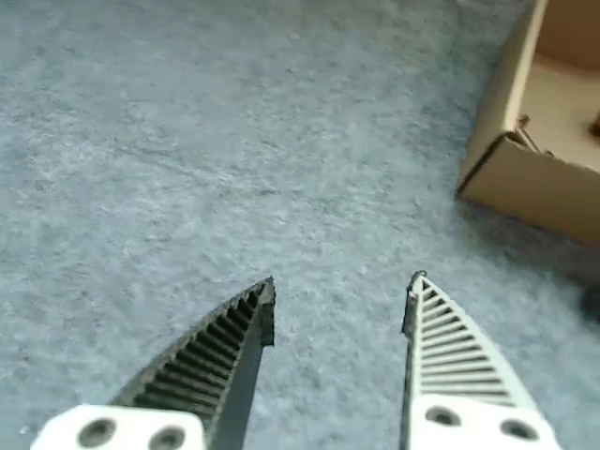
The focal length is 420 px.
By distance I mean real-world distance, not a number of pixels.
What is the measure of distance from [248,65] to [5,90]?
0.14 m

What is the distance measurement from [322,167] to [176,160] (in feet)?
0.26

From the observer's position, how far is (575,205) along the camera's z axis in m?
0.20

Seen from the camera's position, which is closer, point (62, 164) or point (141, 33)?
point (62, 164)

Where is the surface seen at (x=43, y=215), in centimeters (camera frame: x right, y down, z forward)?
(-12.3, -0.5, 20.4)

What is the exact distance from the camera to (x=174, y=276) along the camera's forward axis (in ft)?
0.63

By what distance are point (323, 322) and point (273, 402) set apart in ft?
0.13

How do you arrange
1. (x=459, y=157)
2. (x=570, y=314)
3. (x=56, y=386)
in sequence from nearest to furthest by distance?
1. (x=56, y=386)
2. (x=570, y=314)
3. (x=459, y=157)

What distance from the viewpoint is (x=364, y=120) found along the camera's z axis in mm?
252

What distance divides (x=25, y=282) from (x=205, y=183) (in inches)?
3.62

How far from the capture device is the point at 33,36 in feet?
0.89

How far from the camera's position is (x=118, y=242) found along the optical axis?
0.20m

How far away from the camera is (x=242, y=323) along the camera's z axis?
0.11m

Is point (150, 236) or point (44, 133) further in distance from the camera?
point (44, 133)

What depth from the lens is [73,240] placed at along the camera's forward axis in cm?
19.8

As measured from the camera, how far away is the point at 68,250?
195 millimetres

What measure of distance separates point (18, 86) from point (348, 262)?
0.712 feet

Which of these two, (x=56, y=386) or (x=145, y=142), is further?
(x=145, y=142)

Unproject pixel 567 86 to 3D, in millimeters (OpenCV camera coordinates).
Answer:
(174, -90, 275)

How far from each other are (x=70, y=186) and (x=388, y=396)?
180 millimetres

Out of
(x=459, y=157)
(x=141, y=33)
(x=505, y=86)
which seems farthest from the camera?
(x=141, y=33)

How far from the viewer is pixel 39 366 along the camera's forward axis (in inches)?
6.64

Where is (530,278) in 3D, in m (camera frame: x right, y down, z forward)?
(0.111, 0.026, 0.204)
